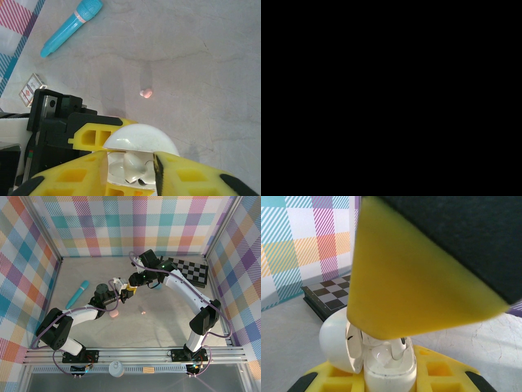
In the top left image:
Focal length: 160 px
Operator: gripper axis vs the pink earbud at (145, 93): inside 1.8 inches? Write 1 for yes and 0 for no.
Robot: 0
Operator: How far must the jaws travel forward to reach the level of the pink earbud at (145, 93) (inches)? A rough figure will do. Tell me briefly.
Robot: 9 inches forward.
